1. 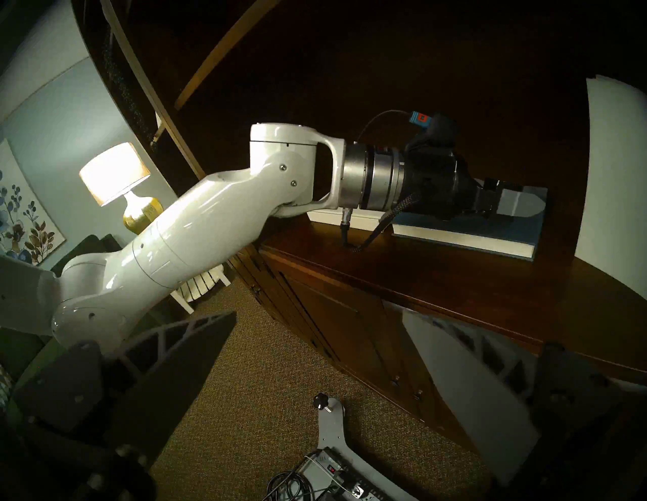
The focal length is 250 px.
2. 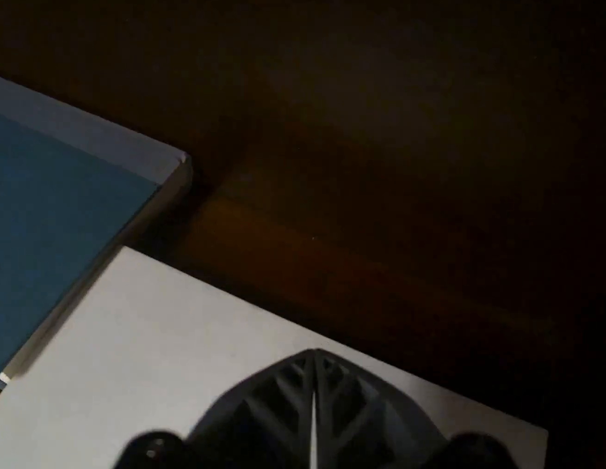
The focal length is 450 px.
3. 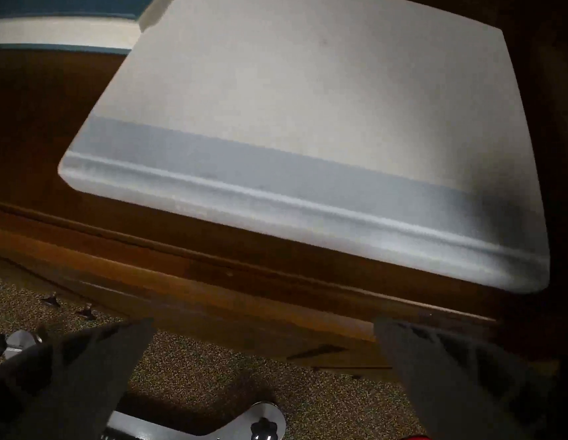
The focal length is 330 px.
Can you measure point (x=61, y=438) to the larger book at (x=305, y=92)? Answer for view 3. Approx. 174 millimetres
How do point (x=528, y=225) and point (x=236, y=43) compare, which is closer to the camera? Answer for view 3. Point (x=528, y=225)
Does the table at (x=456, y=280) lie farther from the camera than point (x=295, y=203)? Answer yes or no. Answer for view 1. Yes
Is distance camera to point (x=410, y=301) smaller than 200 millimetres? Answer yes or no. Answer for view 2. No
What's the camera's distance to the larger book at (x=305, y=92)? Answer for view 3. Approx. 172 millimetres
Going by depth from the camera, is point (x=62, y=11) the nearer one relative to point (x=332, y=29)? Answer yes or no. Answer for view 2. No
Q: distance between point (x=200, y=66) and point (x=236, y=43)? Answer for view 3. Approx. 28 millimetres
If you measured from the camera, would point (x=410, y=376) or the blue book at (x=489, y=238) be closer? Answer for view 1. The blue book at (x=489, y=238)
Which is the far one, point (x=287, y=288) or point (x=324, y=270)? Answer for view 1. Point (x=287, y=288)
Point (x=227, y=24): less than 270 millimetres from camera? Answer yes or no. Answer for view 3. Yes
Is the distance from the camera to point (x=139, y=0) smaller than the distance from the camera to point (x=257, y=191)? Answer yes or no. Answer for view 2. Yes
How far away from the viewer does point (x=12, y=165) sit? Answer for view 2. Approx. 246 millimetres
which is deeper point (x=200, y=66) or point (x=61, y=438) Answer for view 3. Point (x=200, y=66)
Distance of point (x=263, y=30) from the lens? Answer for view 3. Approx. 192 millimetres
